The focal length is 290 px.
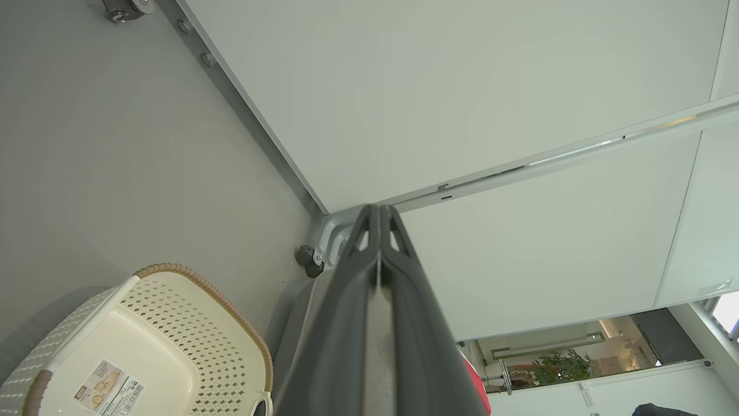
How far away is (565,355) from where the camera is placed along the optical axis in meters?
4.20

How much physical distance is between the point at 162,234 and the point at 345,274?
0.60 metres

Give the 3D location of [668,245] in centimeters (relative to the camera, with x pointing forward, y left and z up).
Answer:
(103.3, -111.1, -14.0)

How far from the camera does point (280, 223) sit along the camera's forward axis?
2.852 ft

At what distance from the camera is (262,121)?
0.81m

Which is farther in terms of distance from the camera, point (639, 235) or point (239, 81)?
point (639, 235)

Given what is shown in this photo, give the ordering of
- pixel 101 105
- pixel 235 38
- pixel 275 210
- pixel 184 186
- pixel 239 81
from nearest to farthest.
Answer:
pixel 101 105 < pixel 184 186 < pixel 235 38 < pixel 239 81 < pixel 275 210

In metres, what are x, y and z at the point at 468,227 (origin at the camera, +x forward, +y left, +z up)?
(1.028, -0.349, -0.070)

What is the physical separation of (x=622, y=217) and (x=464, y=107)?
70.9 cm

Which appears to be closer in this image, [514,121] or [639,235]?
[514,121]

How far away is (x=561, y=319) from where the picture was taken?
1.37m

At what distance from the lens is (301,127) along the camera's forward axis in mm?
814

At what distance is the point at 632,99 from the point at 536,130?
0.786 ft

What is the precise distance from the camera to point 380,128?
80.6 centimetres

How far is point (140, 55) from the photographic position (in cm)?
57.4

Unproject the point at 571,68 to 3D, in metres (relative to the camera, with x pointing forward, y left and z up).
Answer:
(0.675, -0.490, 0.336)

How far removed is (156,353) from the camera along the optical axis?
0.47 m

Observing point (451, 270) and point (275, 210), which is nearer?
point (275, 210)

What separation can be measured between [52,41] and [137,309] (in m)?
0.46

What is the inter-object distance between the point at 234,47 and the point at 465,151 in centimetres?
66.6

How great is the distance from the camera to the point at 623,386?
10.372 ft

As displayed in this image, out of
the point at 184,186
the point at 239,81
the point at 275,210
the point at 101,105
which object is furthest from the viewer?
the point at 275,210

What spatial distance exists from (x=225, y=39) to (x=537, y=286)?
1.39m
